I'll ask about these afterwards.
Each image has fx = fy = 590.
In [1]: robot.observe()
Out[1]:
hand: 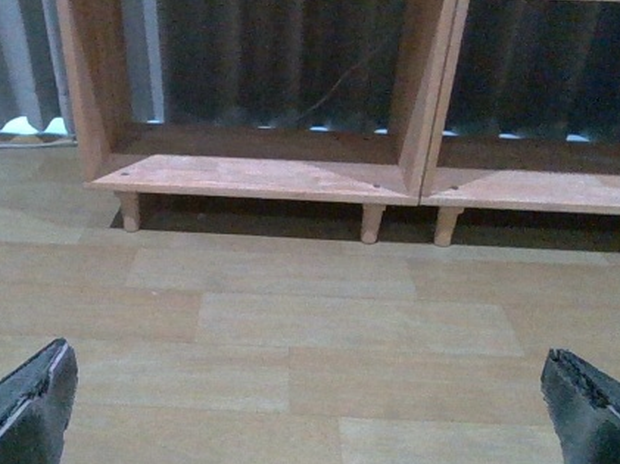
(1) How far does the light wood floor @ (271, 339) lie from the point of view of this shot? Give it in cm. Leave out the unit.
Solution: 89.9
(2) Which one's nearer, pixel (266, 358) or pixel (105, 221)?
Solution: pixel (266, 358)
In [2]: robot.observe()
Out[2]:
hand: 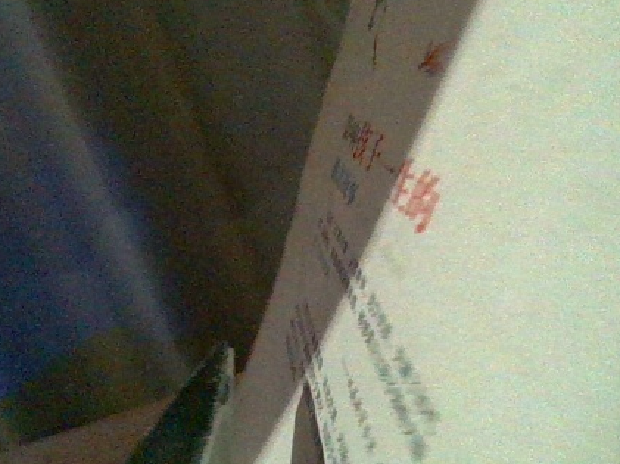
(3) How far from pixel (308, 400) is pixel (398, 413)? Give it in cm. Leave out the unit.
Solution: 2.8
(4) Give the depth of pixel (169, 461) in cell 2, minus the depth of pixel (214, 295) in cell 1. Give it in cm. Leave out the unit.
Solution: -91.1
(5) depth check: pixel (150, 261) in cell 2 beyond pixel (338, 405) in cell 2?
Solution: Yes.
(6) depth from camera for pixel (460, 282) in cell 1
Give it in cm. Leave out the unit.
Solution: 106.1
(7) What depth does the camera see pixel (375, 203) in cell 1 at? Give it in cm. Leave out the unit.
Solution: 110.1
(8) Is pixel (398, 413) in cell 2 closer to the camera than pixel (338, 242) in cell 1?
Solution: Yes.
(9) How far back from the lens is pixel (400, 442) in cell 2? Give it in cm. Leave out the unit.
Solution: 7.6
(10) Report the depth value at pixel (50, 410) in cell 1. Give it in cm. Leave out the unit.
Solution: 8.6
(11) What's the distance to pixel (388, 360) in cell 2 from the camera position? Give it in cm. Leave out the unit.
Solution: 8.2
